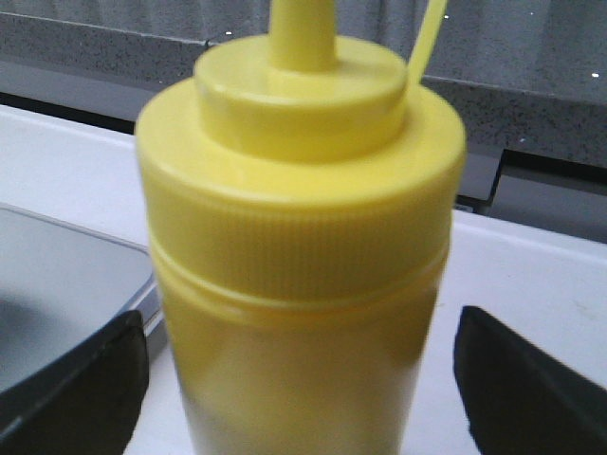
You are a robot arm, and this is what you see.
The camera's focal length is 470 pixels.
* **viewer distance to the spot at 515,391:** 9 cm.
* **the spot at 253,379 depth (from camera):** 8 cm.
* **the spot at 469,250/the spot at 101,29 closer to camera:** The spot at 469,250.
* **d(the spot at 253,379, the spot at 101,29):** 39 cm.
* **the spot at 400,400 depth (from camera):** 12 cm.
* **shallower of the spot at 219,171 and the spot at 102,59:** The spot at 219,171.
